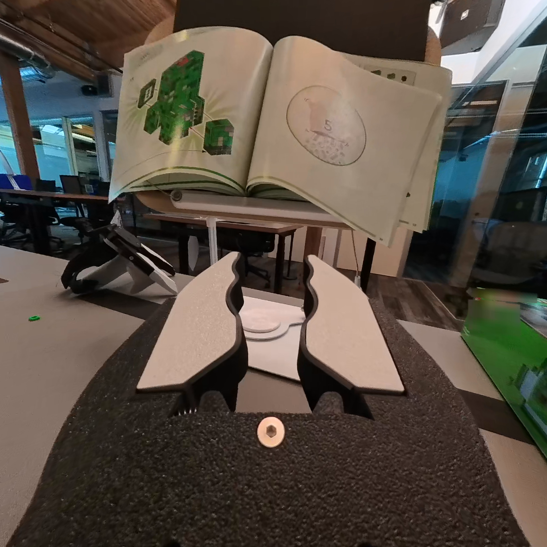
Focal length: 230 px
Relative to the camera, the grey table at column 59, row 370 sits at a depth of 217 millimetres.
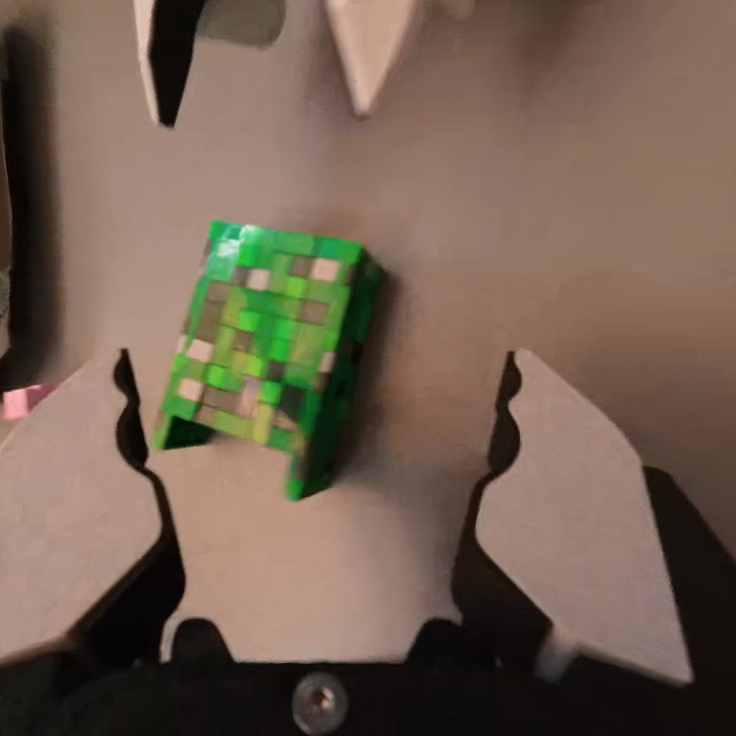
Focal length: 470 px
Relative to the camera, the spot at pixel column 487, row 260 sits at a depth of 186 millimetres.
